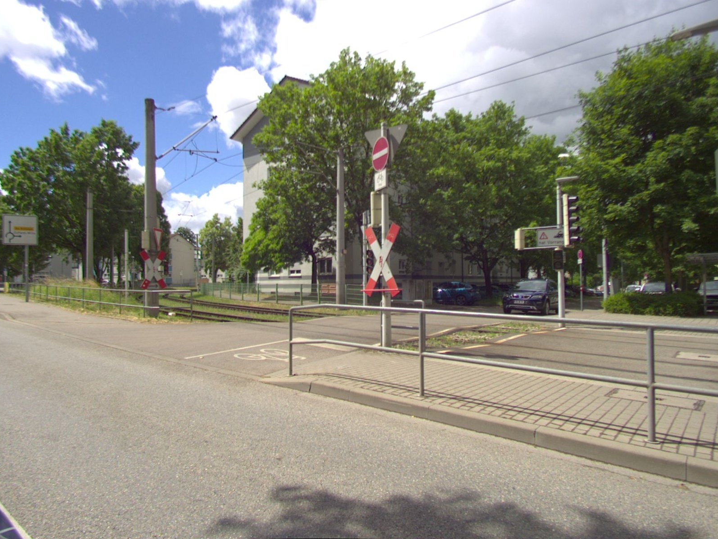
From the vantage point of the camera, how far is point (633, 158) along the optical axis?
1888 cm

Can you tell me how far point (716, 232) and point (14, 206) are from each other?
157ft

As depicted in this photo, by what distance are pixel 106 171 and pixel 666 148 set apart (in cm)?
4007

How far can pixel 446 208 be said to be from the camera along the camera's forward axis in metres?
23.7

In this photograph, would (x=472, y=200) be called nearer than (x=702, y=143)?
No

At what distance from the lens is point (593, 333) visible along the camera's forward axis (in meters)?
11.5

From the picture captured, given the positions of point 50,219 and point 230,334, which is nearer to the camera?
point 230,334

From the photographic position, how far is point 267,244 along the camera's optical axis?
1090 inches

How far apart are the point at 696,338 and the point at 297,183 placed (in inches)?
707

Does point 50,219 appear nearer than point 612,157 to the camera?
No

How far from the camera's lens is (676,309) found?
59.2ft

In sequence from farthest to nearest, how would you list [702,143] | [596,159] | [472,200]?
[472,200], [596,159], [702,143]

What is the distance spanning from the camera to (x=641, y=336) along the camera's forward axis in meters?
11.1

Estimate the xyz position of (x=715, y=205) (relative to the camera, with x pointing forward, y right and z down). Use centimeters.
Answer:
(1784, 1327, -232)

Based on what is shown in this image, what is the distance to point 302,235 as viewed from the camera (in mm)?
25200

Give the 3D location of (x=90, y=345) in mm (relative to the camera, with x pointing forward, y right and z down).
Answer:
(9288, -5819, 1591)

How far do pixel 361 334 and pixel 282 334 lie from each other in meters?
1.95

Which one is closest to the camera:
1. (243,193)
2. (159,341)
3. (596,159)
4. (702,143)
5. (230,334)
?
(159,341)

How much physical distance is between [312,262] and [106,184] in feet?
66.6

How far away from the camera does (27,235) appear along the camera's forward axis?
22.1 meters

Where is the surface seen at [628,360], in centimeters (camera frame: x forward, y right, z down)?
(765, 437, 144)

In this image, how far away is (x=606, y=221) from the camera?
19398 mm

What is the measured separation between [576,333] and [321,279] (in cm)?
2462
